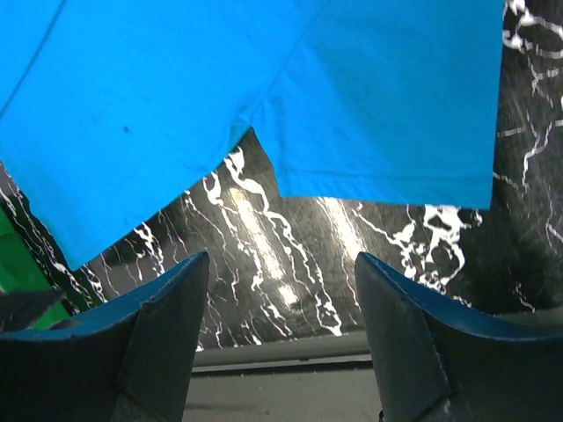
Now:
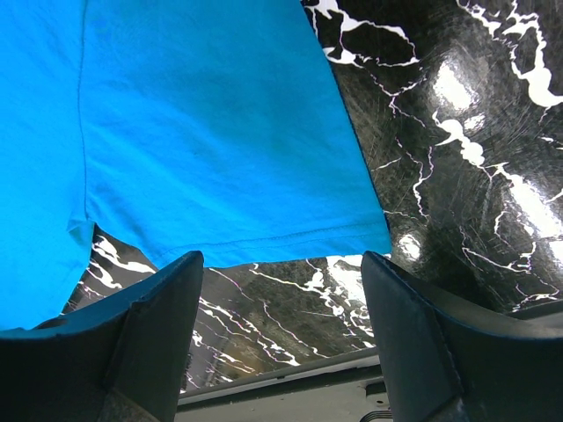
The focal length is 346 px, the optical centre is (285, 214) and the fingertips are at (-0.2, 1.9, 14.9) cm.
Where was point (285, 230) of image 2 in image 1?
[403, 172]
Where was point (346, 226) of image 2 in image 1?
[456, 179]
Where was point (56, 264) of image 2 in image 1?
[182, 166]
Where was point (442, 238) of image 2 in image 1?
[532, 211]
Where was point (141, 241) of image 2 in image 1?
[279, 155]
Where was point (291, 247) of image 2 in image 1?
[403, 189]
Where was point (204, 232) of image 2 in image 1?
[335, 160]
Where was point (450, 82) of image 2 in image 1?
out of view
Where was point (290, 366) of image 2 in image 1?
[331, 334]
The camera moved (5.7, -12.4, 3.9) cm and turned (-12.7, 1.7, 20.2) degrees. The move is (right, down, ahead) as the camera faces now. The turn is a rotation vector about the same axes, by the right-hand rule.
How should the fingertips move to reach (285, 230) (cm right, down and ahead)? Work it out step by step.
In image 1: (403, 172)
Lens distortion: small
Corrected for the turn = (403, 172) rotated by (12.7, -1.7, -20.2) degrees = (362, 53)
Shift in y = 53 − 230 = -177 px
Pixels from centre = 53 − 214 = -161 px
Depth = (focal length × move down − pixels from centre × move ahead) / shift = (346 × (-12.4) − (-161) × 3.9) / (-177) = (-4290.4 − (-627.9)) / (-177) = -3662.5 / (-177) = 20.7 cm
Right of the camera = (x − centre x) × depth / focal length = (285 − 285) × 20.7 / 346 = 0.0 cm
Down from the camera = (y − centre y) × depth / focal length = (230 − 214) × 20.7 / 346 = 1.0 cm
Offset = (right, down, depth) − fingertips = (0.0, 1.0, 20.7) − (-0.2, 1.9, 14.9) = (0.2, -0.9, 5.8) cm
Would the fingertips close on that exact spot? no
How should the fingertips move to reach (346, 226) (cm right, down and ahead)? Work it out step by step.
In image 1: (456, 179)
Lens distortion: small
Corrected for the turn = (456, 179) rotated by (12.7, -1.7, -20.2) degrees = (417, 41)
Shift in y = 41 − 226 = -185 px
Pixels from centre = 41 − 214 = -173 px
Depth = (focal length × move down − pixels from centre × move ahead) / shift = (346 × (-12.4) − (-173) × 3.9) / (-185) = (-4290.4 − (-674.7)) / (-185) = -3615.7 / (-185) = 19.5 cm
Right of the camera = (x − centre x) × depth / focal length = (346 − 285) × 19.5 / 346 = 3.4 cm
Down from the camera = (y − centre y) × depth / focal length = (226 − 214) × 19.5 / 346 = 0.7 cm
Offset = (right, down, depth) − fingertips = (3.4, 0.7, 19.5) − (-0.2, 1.9, 14.9) = (3.6, -1.2, 4.6) cm
Would the fingertips close on that exact spot? no
